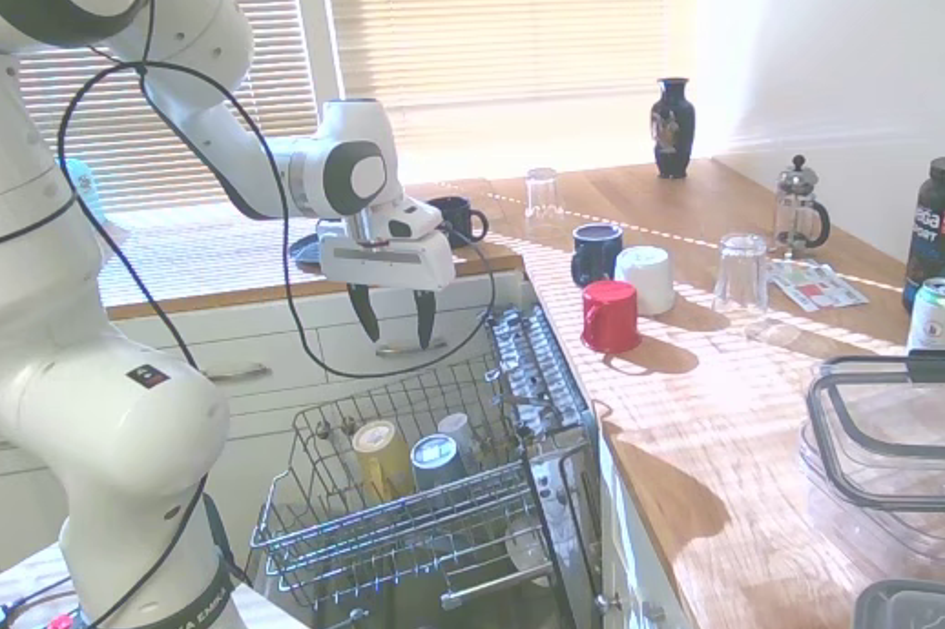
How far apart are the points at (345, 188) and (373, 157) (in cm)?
5.9
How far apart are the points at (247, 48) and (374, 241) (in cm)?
34.0
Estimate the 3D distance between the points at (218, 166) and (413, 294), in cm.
29.5
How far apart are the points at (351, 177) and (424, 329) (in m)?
0.265
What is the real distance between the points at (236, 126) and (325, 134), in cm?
9.7
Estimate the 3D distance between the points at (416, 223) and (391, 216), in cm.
3.6
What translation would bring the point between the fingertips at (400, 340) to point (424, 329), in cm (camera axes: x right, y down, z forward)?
4.2, -1.9, -4.1
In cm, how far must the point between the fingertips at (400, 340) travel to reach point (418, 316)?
6.9
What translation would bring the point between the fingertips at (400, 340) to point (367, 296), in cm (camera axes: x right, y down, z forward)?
-4.4, -6.4, -1.5
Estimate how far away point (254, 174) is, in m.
0.829
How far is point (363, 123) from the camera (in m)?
0.871
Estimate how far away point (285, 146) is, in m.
0.832
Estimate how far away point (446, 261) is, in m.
0.951
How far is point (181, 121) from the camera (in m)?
0.721
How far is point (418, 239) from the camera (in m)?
0.922
